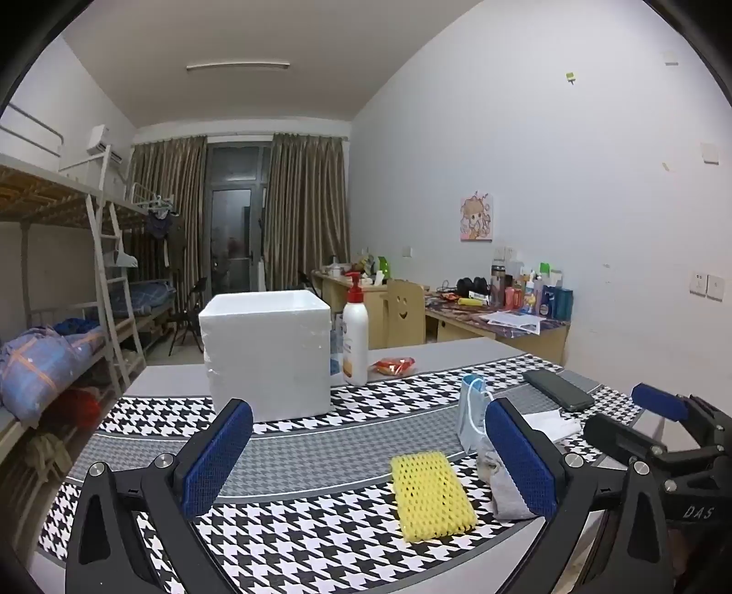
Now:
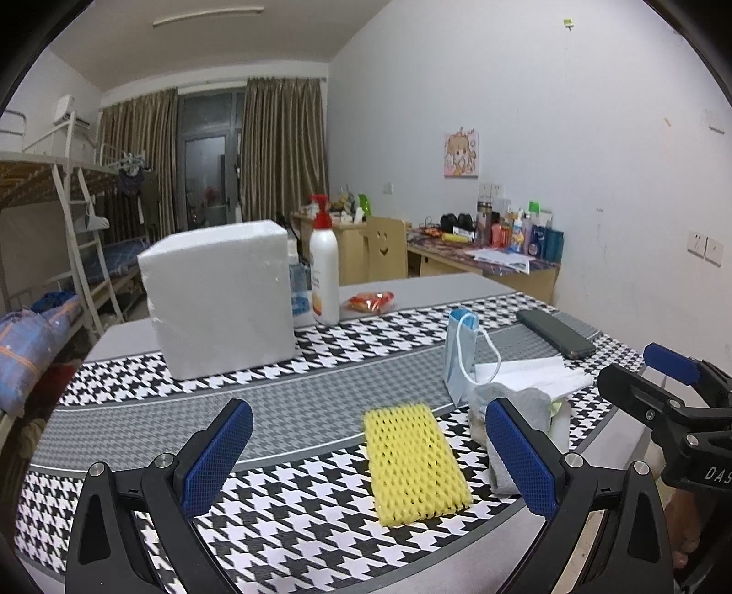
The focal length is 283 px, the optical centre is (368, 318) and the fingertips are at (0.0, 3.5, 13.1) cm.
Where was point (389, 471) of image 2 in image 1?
[412, 501]
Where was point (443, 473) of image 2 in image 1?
[455, 502]
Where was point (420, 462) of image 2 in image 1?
[436, 494]
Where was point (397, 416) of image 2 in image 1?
[418, 461]
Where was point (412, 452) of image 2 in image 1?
[430, 487]
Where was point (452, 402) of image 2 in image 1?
[463, 451]
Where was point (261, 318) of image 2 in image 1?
[304, 378]
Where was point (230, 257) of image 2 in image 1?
[282, 325]
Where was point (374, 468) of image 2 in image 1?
[400, 498]
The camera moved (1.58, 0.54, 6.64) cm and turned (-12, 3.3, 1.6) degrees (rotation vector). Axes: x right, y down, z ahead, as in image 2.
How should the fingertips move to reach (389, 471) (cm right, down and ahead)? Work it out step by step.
In image 1: (412, 501)
Lens distortion: too large to triangulate
Estimated depth ≈ 18.8 cm
Right of the camera ≈ 1.6 cm
Down from the camera ≈ 11.4 cm
Offset = (right, down, depth) − fingertips = (1.6, 11.4, 18.8) − (0.0, 3.5, 13.1) = (1.6, 7.9, 5.7) cm
Between the fingers? no
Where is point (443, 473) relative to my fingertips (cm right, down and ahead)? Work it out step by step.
In image 1: (455, 502)
Lens distortion: too large to triangulate
Estimated depth ≈ 18.2 cm
Right of the camera ≈ 5.6 cm
Down from the camera ≈ 11.6 cm
Offset = (right, down, depth) − fingertips = (5.6, 11.6, 18.2) − (0.0, 3.5, 13.1) = (5.6, 8.1, 5.1) cm
Between the fingers? no
